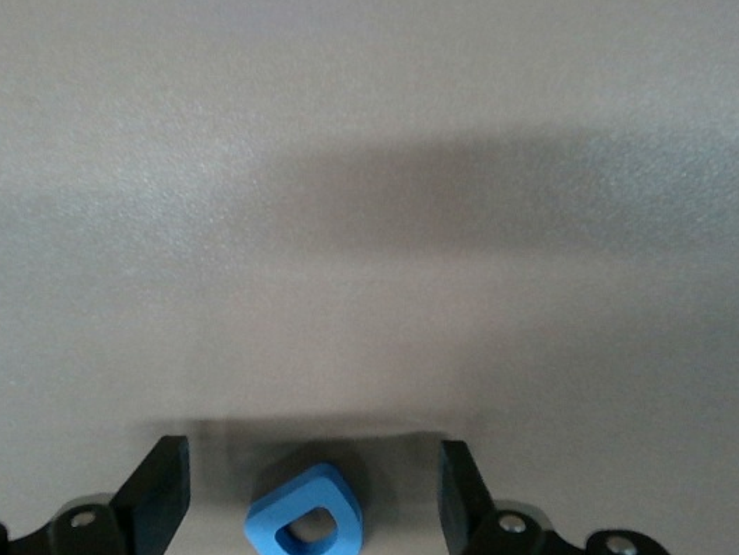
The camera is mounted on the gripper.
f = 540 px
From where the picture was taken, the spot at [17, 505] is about seven inches away.
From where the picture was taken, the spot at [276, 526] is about six inches away.
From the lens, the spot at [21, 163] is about six inches away.
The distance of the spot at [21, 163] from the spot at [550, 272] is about six inches.
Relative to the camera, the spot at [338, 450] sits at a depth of seven inches.
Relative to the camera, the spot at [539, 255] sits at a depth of six inches.
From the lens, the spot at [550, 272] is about six inches away.
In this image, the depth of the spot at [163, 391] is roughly six inches.
